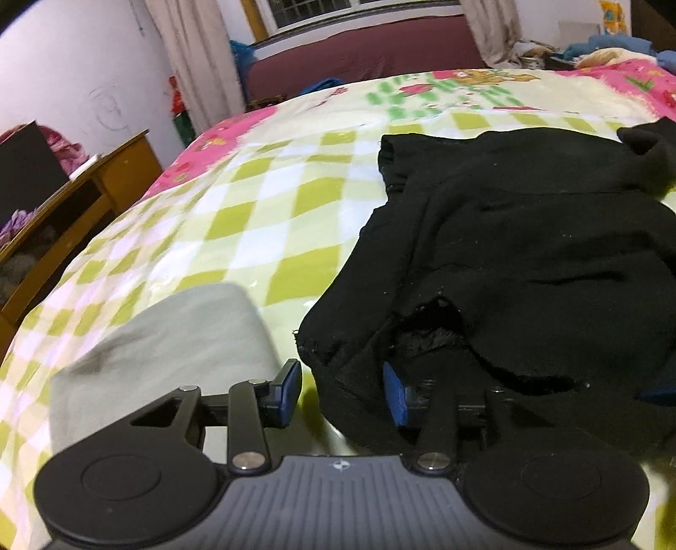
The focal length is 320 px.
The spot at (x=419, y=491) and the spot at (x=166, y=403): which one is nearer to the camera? The spot at (x=419, y=491)
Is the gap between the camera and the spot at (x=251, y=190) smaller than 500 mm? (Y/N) Y
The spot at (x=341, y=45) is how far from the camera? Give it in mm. 1498 mm
